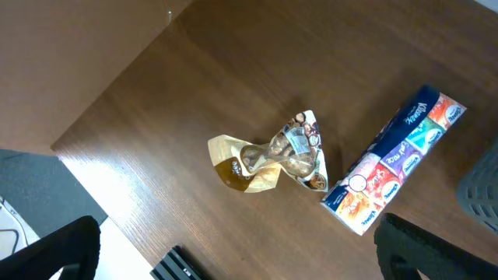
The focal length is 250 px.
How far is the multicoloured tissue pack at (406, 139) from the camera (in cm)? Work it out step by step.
True size ~ 26.4 cm
Edges: (340, 219), (443, 95)
Apparent size = sqrt((443 - 340)**2 + (219 - 95)**2) = 161 px
Depth = focal length * true size / apparent size = 250 * 26.4 / 161 = 41.0 cm
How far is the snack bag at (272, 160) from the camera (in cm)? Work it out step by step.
True size ~ 18.4 cm
Edges: (218, 173), (321, 149)
Apparent size = sqrt((321 - 218)**2 + (173 - 149)**2) = 106 px
Depth = focal length * true size / apparent size = 250 * 18.4 / 106 = 43.4 cm
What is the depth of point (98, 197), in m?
0.516
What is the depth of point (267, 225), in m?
0.462
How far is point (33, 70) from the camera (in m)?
0.421
